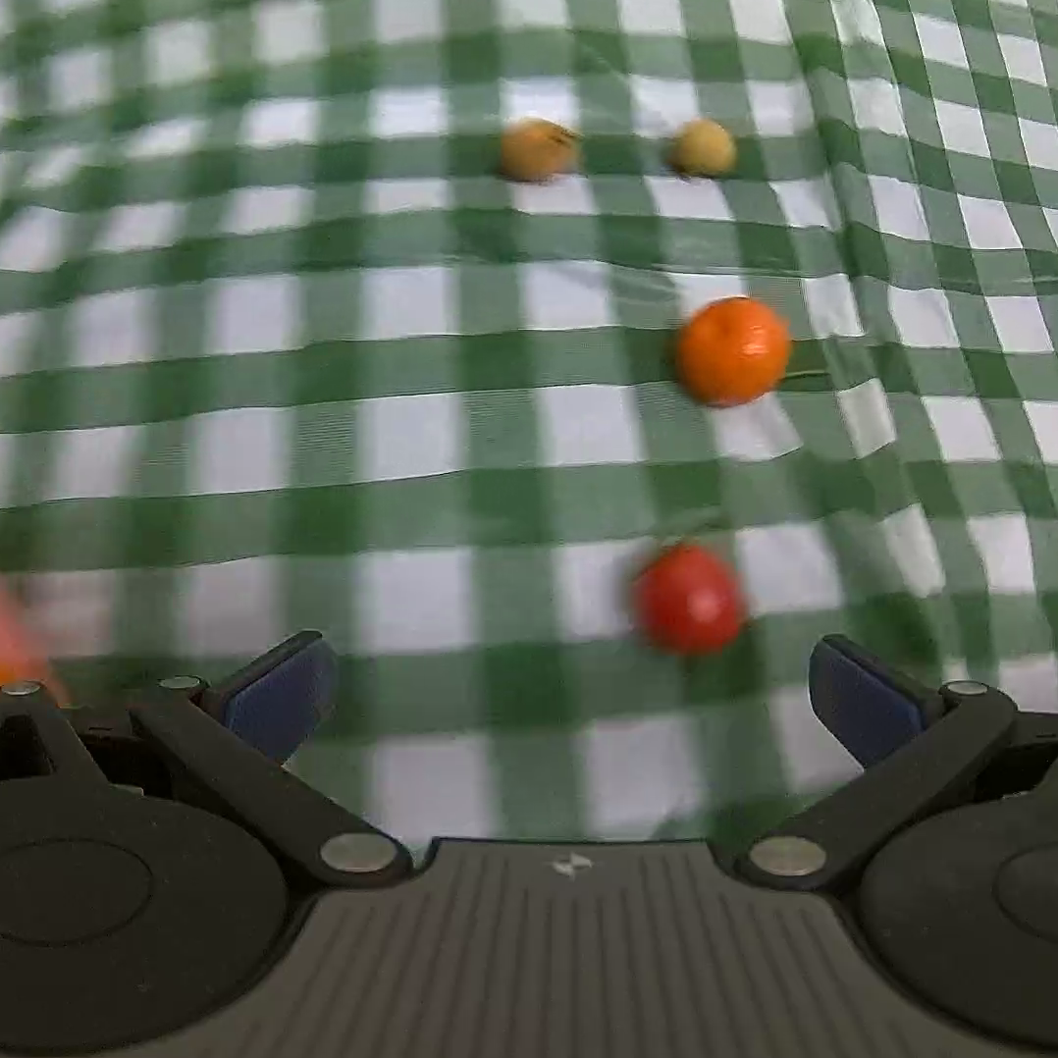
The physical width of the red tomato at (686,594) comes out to 3cm.
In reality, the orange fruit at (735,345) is 4cm wide.
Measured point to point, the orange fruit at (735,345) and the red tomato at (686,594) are 9cm apart.
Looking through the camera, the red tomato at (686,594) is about 21cm away.
